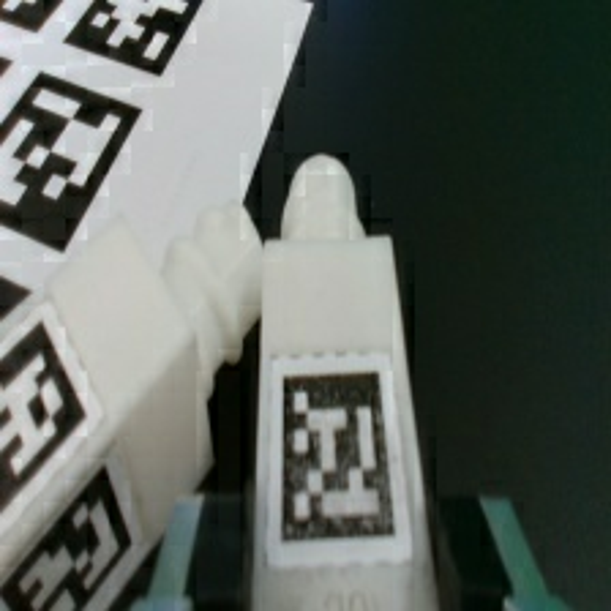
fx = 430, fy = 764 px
(1) Find the distance between pixel (514, 257) and the camera.
Solution: Roughly 0.15 meters
(2) Find the distance between the black table at (505, 219) and the camera.
Solution: Roughly 0.15 meters
(3) Find the distance between pixel (165, 285) and the camera.
Solution: Roughly 0.10 meters
